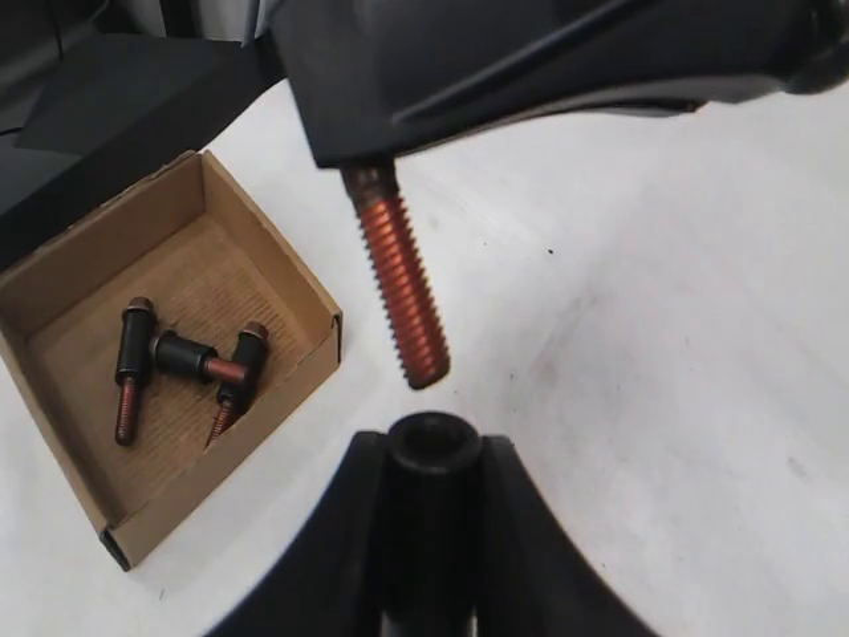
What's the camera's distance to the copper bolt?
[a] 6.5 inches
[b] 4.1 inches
b

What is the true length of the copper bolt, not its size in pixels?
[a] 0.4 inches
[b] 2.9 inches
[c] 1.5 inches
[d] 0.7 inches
c

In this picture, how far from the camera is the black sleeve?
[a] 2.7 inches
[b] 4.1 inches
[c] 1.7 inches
b

